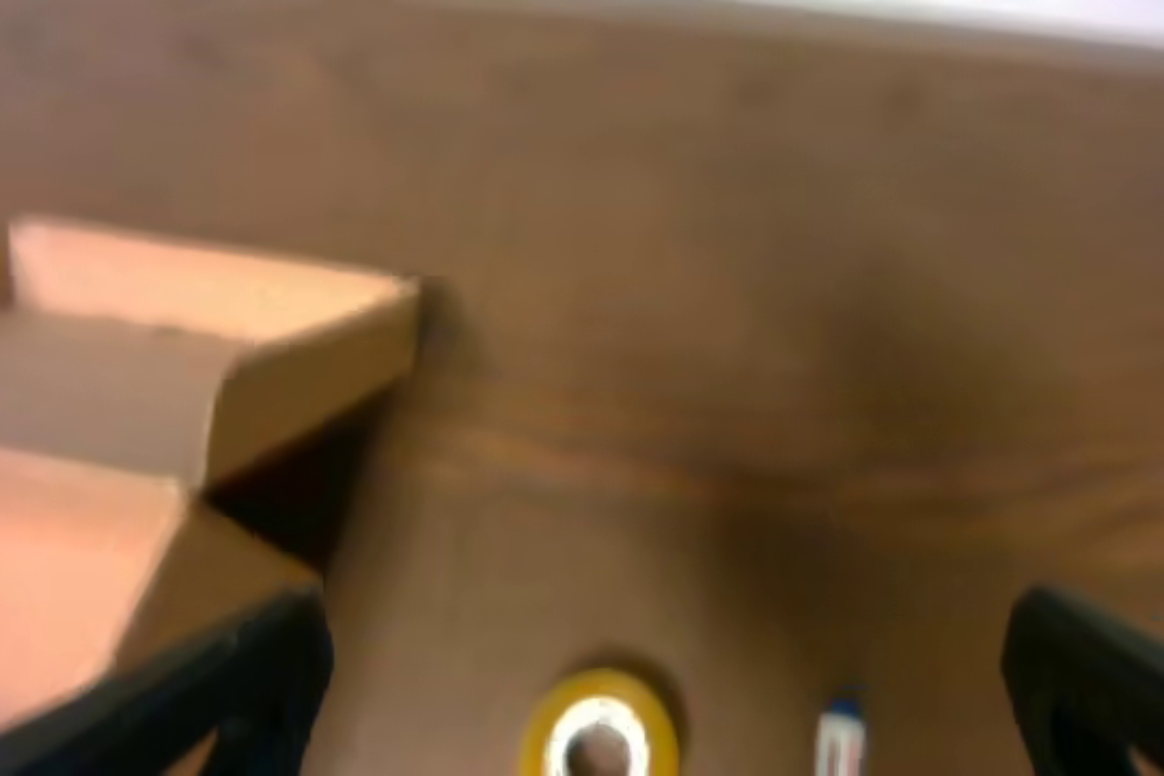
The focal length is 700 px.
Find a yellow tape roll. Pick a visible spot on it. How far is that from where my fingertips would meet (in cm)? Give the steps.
Where the fingertips would meet: at (660, 642), depth ≈ 9.5 cm
Yellow tape roll: at (598, 697), depth ≈ 24.2 cm
Forward = object depth − fingertip depth = 24.2 − 9.5 = 14.7 cm
Right of the fingertips ≈ -2.2 cm
Down from the fingertips ≈ 7.4 cm
Straight-line distance = √(forward² + right² + down²) = √(14.7² + (-2.2)² + 7.4²) = 16.6 cm
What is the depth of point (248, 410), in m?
0.206
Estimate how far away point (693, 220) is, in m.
0.367
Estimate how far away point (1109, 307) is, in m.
0.351
